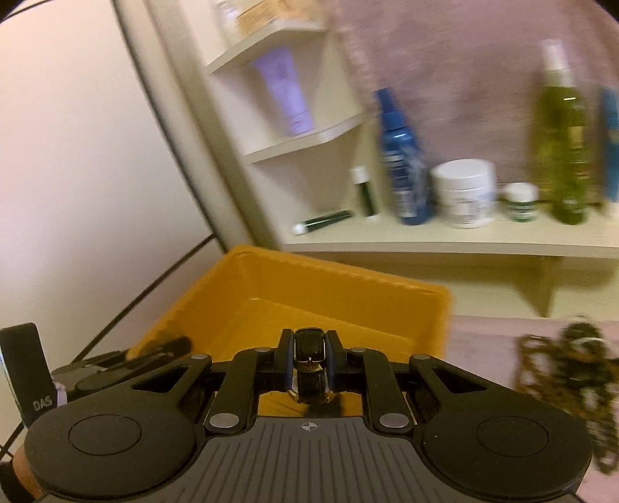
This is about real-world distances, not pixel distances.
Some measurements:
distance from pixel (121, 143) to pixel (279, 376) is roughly 49.5 cm
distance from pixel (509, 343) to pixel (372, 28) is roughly 36.1 cm
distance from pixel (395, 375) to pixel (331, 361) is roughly 2.4 cm
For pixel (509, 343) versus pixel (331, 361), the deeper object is pixel (509, 343).
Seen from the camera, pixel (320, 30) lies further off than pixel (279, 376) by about 16.8 cm.
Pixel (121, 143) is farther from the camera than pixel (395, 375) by 30.6 cm.
